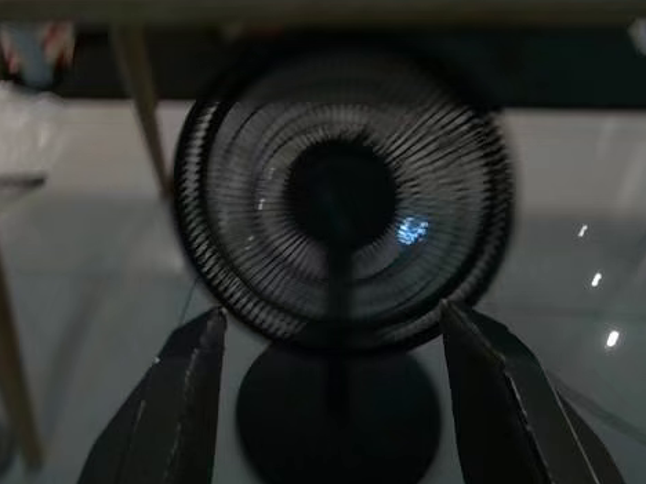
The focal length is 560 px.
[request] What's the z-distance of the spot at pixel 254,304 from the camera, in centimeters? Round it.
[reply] Maybe 63 cm.
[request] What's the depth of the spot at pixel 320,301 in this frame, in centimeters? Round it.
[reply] Estimated at 63 cm.
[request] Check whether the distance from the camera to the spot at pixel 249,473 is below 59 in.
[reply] Yes
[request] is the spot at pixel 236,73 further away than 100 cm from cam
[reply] No
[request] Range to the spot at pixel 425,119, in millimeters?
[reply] Around 555 mm.
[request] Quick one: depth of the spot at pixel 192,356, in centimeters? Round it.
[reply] I'd say 9 cm.
